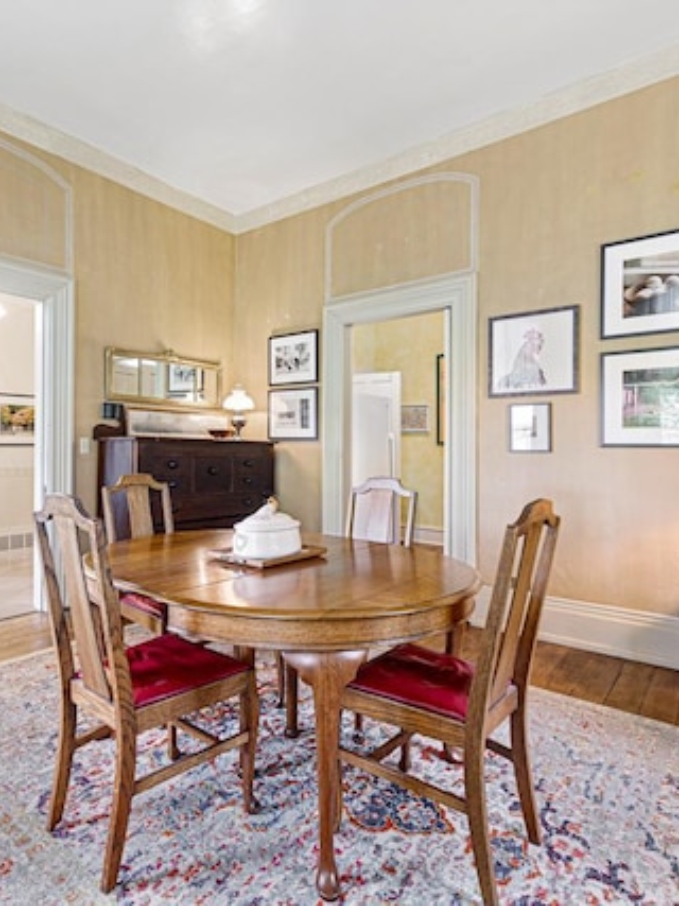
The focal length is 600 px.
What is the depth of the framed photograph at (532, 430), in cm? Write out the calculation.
Edge pixels: (530, 402), (530, 453)
Physical size ≈ 30.6 cm
Size in pixels = 453 - 402 = 51 px
Depth = focal length * physical size / size in pixels = 600 * 30.6 / 51 = 360.0 cm
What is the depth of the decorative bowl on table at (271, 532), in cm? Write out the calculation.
Edge pixels: (231, 539), (301, 539)
Physical size ≈ 24.2 cm
Size in pixels = 301 - 231 = 70 px
Depth = focal length * physical size / size in pixels = 600 * 24.2 / 70 = 207.4 cm
